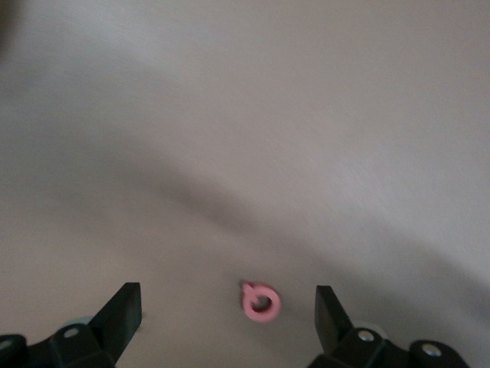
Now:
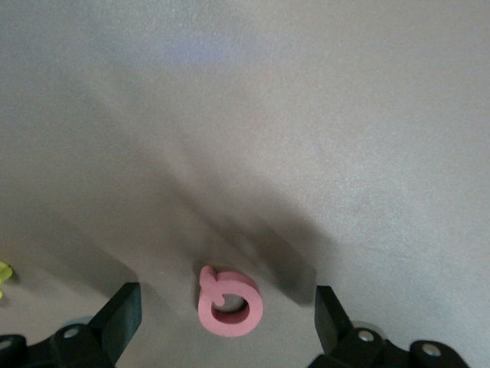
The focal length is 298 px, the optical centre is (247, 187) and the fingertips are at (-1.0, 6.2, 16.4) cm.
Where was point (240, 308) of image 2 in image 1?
[268, 303]
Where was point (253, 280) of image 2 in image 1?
[271, 285]
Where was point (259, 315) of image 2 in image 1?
[279, 304]
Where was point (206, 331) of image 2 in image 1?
[251, 321]
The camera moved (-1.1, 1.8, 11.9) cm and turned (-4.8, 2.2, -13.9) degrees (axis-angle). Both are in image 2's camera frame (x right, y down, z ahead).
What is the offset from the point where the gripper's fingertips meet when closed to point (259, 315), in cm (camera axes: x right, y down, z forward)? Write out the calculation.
Same point in image 1: (279, 304)
Lens distortion: small
Corrected for the turn = (279, 304) rotated by (4.8, -2.2, 13.9) degrees = (242, 279)
Shift in y = 279 - 315 = -36 px
Pixels from centre = 279 - 187 = 92 px
Depth = (focal length · move down - pixels from centre · move ahead) / shift = (298 · 1.8 - 92 · 11.9) / (-36) = (536.4 - 1094.8) / (-36) = -558.4 / (-36) = 15.5 cm
Right of the camera = (x - centre x) · depth / focal length = (259 - 247) · 15.5 / 298 = 0.6 cm
Down from the camera = (y - centre y) · depth / focal length = (315 - 187) · 15.5 / 298 = 6.7 cm
Offset = (right, down, depth) - fingertips = (0.6, 6.7, 15.5) - (-1.0, 6.2, 16.4) = (1.6, 0.5, -0.9) cm
Between the fingers? yes
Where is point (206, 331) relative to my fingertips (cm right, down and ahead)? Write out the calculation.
Same point in image 1: (251, 321)
Lens distortion: small
Corrected for the turn = (251, 321) rotated by (4.8, -2.2, 13.9) degrees = (211, 288)
Shift in y = 288 - 331 = -43 px
Pixels from centre = 288 - 187 = 101 px
Depth = (focal length · move down - pixels from centre · move ahead) / shift = (298 · 1.8 - 101 · 11.9) / (-43) = (536.4 - 1201.9) / (-43) = -665.5 / (-43) = 15.5 cm
Right of the camera = (x - centre x) · depth / focal length = (206 - 247) · 15.5 / 298 = -2.1 cm
Down from the camera = (y - centre y) · depth / focal length = (331 - 187) · 15.5 / 298 = 7.5 cm
Offset = (right, down, depth) - fingertips = (-2.1, 7.5, 15.5) - (-1.0, 6.2, 16.4) = (-1.1, 1.3, -0.9) cm
Between the fingers? maybe
